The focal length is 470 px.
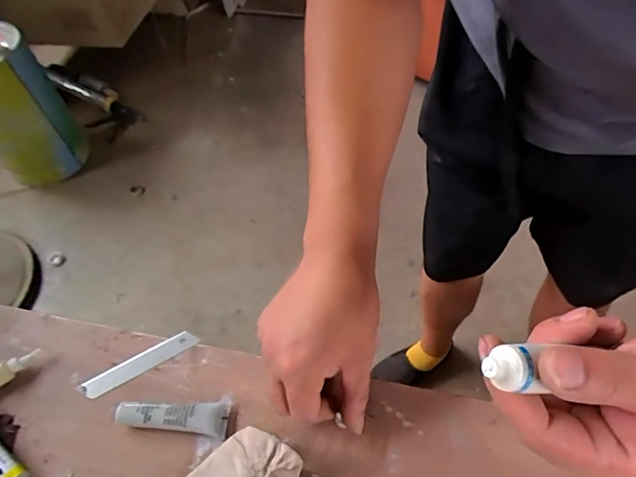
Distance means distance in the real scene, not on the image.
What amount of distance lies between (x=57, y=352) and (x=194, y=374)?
0.13 m

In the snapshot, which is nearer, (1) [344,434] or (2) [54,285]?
(1) [344,434]

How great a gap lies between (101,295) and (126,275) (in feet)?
0.26

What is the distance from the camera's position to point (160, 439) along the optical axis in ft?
1.26

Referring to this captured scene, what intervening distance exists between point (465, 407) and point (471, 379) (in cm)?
76.1

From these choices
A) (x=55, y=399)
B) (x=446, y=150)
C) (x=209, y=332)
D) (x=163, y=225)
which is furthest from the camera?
(x=163, y=225)

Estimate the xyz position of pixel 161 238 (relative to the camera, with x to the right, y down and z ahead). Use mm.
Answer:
(-443, 0, 1382)

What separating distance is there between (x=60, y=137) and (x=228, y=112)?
0.51 meters

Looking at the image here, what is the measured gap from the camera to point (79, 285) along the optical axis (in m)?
1.32

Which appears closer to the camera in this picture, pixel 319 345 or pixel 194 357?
pixel 319 345

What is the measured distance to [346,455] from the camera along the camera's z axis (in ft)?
1.20

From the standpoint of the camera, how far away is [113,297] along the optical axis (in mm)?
1300

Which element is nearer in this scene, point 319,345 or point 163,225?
point 319,345

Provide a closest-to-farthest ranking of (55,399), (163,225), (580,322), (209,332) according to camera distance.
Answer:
(580,322)
(55,399)
(209,332)
(163,225)

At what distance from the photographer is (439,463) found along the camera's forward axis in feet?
1.16

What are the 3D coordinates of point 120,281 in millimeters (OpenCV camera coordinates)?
(-532, 116, 1318)

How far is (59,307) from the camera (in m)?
1.30

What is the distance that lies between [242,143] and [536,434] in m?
1.45

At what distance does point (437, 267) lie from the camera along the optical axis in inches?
29.22

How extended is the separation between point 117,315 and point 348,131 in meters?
1.08

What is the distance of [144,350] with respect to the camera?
1.427 ft

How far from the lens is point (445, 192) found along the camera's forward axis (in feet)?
2.09

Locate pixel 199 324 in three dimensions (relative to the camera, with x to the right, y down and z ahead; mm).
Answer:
(-302, 221, 1234)
